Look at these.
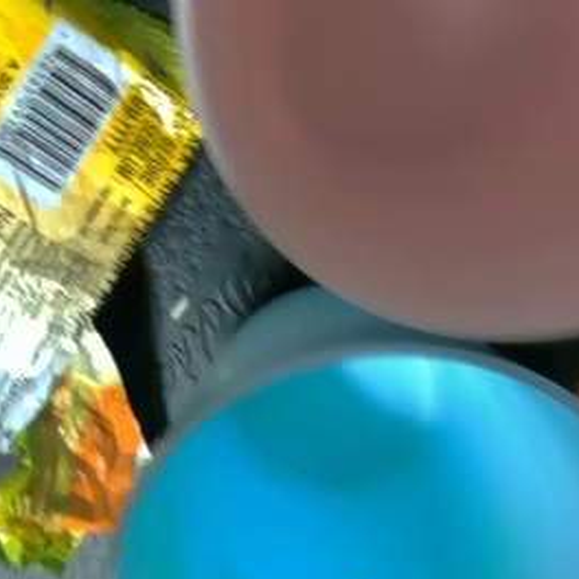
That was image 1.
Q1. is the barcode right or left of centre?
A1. left

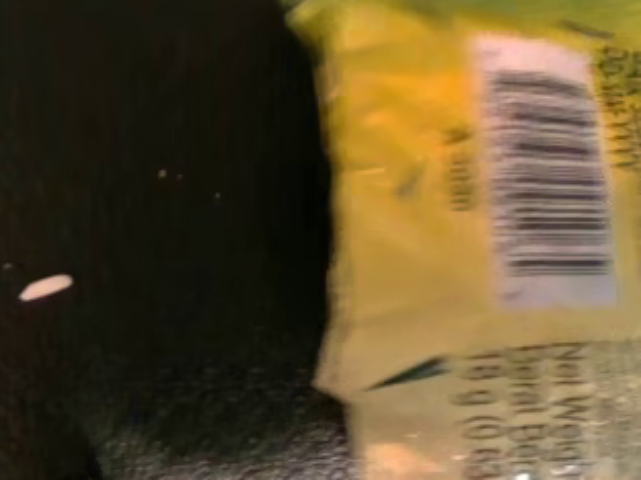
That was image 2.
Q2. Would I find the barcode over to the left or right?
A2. right

